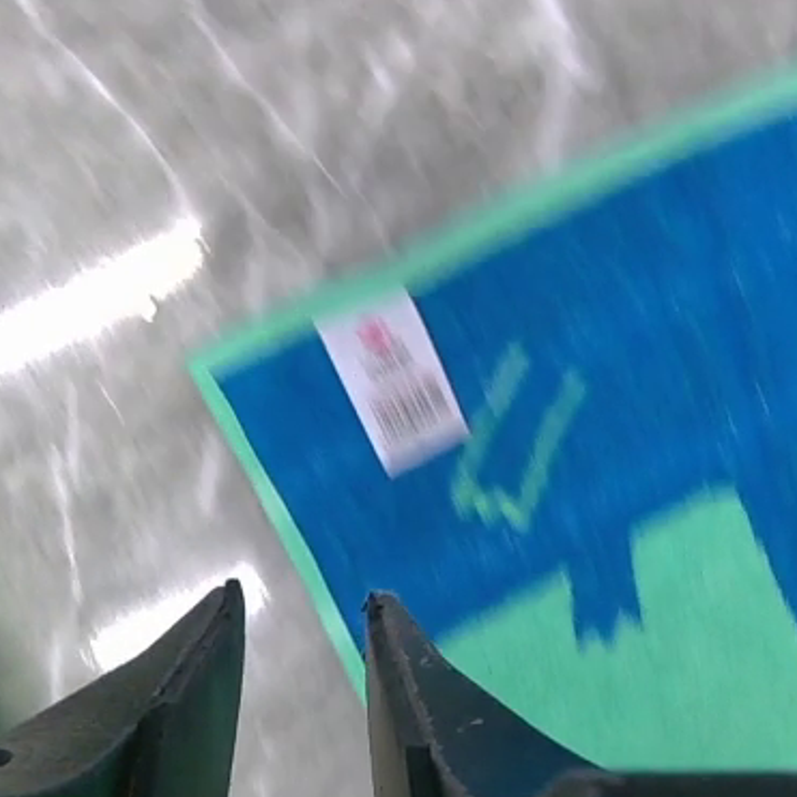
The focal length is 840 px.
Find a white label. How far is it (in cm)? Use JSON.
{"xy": [379, 346], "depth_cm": 26.5}
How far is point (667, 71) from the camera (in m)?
0.25
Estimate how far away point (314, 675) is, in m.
0.30
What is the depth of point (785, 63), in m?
0.26
